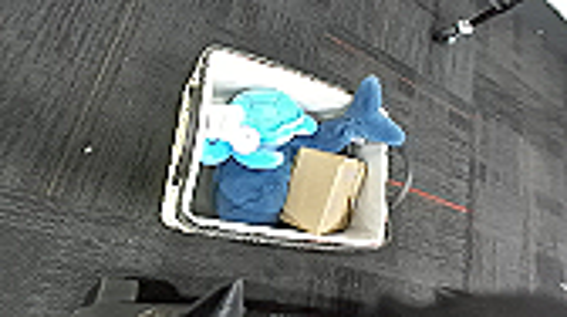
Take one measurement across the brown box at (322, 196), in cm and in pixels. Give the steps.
Real size ≈ 13.5 cm
Endpoints: (314, 230), (334, 152)
Size in pixels = √((334 - 314)² + (230 - 152)²) = 81 px
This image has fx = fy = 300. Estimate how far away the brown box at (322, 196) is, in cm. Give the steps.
Distance = focal length · real size / size in pixels = 300 · 13.5 / 81 = 50.0 cm
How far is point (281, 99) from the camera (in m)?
0.55
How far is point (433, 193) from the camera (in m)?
0.91
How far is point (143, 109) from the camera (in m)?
0.58
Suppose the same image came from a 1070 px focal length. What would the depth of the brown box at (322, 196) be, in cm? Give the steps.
Distance = focal length · real size / size in pixels = 1070 · 13.5 / 81 = 178.3 cm
